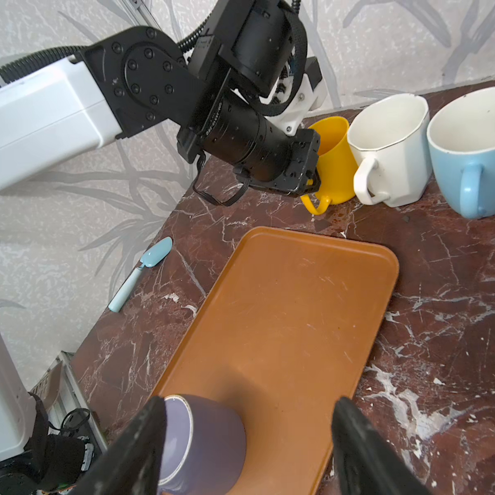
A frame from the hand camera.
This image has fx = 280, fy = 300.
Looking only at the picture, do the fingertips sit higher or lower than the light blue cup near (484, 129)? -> lower
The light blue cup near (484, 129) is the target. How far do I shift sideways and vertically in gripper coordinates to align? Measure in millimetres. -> 255 mm right / 62 mm up
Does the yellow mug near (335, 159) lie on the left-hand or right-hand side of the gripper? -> right
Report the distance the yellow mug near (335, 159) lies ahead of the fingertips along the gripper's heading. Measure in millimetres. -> about 328 mm
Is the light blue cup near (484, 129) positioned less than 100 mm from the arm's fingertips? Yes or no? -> no
